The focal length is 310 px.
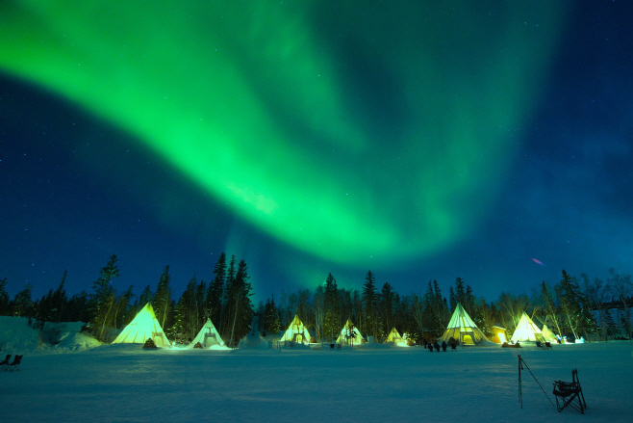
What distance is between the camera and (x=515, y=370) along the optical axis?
658 inches

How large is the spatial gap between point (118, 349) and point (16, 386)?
2505 centimetres

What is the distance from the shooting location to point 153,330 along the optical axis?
1652 inches

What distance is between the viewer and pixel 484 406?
8.95 metres

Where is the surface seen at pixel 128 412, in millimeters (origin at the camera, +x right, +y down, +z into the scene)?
(-4950, 5292, 8062)

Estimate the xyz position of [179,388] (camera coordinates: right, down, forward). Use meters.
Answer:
(-5.25, 6.78, 11.73)

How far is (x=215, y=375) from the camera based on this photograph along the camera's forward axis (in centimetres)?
1559

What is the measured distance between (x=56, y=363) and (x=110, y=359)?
3739 mm

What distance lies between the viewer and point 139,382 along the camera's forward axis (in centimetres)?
1323

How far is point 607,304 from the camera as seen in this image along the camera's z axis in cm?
7662

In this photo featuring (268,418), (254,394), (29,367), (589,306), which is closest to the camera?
(268,418)

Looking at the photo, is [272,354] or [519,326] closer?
[272,354]

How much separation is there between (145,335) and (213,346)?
8.94m

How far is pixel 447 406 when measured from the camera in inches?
353

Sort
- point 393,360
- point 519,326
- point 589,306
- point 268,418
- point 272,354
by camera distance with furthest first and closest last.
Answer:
point 589,306 → point 519,326 → point 272,354 → point 393,360 → point 268,418

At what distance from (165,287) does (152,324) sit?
88.9 ft

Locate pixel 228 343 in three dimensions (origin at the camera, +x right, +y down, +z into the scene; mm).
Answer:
(-15849, 23730, 55156)

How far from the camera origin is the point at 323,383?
43.5ft

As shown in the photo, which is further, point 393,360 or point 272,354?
point 272,354

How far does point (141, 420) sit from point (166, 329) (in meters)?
61.3

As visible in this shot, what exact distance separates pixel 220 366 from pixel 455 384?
14.0 metres

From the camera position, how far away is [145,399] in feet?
32.1

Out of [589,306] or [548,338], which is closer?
[548,338]
